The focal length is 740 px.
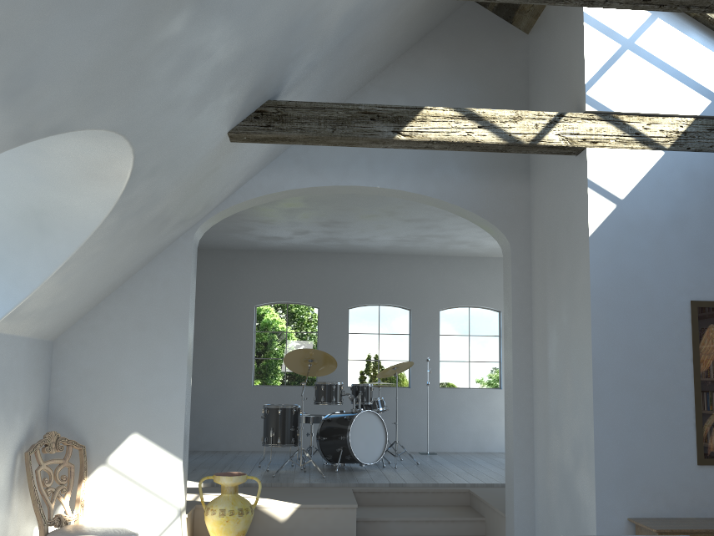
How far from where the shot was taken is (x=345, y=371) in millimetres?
10938

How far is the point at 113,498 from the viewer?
18.3 feet

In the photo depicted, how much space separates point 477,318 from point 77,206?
7.82 m

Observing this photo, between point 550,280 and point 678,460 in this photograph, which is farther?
point 550,280

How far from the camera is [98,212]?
14.5 feet

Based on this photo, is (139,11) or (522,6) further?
(522,6)

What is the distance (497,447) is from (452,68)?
6.49 meters

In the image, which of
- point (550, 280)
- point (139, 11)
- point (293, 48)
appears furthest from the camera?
point (550, 280)

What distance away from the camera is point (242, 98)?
14.6 ft

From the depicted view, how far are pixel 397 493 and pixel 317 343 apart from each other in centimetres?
405

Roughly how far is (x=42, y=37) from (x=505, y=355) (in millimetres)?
4482

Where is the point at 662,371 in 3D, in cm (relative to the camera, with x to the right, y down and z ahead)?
(196, 66, 469)

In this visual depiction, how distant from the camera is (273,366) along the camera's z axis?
1099 cm

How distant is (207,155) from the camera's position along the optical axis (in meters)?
4.84

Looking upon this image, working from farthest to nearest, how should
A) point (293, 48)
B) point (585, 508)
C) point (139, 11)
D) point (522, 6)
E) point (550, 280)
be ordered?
point (522, 6), point (550, 280), point (585, 508), point (293, 48), point (139, 11)

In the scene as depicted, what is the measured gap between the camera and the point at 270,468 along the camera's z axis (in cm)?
858

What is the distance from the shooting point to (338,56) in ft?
16.7

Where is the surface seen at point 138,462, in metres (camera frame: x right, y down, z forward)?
(-1.66, 1.48, 5.63)

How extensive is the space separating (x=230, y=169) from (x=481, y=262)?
21.5 ft

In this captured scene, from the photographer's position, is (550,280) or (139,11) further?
(550,280)

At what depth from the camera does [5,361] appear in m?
4.83

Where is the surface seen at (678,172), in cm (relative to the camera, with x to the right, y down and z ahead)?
(214, -64, 489)

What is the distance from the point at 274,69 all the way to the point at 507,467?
143 inches
